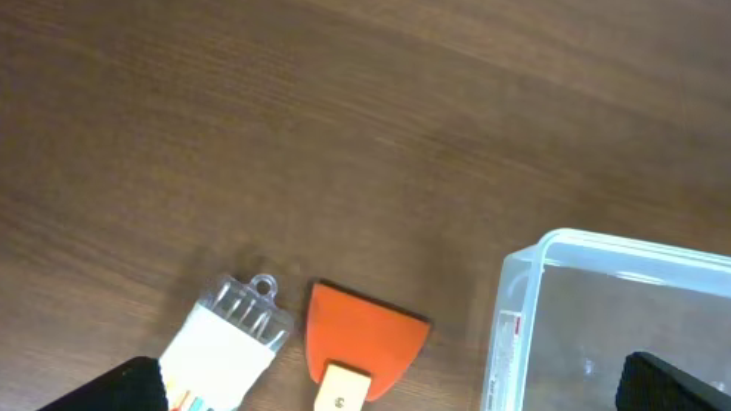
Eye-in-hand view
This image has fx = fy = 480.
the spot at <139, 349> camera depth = 14.5 inches
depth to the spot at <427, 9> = 16.8 inches
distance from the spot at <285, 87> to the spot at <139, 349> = 9.2 inches
